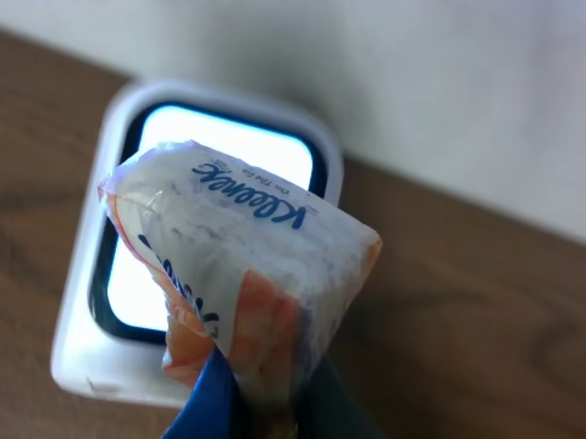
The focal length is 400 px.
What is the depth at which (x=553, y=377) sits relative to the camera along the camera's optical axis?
0.263m

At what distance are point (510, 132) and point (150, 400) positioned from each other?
215mm

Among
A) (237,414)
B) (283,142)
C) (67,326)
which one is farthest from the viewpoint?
(283,142)

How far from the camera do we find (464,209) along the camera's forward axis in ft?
0.931

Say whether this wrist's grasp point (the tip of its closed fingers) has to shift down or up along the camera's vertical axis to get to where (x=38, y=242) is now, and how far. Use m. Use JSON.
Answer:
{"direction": "up", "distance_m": 0.023}

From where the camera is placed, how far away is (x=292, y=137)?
0.146 m

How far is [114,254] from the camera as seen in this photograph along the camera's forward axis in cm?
12.5

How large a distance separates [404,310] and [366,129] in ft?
0.359

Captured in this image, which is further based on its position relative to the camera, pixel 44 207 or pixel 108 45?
pixel 108 45

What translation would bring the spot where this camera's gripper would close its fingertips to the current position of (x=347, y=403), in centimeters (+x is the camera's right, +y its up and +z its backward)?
(1.7, 0.6, 3.3)

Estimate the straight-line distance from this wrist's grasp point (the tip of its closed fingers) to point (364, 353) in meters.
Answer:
0.144

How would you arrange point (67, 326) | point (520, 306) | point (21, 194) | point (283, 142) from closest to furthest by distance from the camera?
point (67, 326) → point (283, 142) → point (21, 194) → point (520, 306)

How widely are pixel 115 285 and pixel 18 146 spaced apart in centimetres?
12.3

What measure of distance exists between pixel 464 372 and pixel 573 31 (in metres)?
0.182

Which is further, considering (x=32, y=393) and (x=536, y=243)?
(x=536, y=243)

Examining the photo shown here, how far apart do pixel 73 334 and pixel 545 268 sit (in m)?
0.299

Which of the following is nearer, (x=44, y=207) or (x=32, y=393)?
(x=32, y=393)

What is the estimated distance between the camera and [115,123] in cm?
12.6

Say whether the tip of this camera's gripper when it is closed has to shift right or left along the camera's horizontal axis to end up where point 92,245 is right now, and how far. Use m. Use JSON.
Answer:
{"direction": "left", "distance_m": 0.056}

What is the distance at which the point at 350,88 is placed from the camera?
21.0 centimetres

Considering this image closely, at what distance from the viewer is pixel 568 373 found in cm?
26.8

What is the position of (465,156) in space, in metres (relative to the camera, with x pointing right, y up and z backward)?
(0.102, 0.038, -0.245)

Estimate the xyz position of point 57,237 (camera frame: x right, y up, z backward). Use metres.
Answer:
(-0.116, -0.009, -0.186)

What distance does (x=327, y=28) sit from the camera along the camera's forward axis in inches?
7.03

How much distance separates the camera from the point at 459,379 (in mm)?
239

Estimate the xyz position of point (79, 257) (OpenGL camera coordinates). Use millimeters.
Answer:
(-69, -12, -122)

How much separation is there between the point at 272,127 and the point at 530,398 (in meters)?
0.233
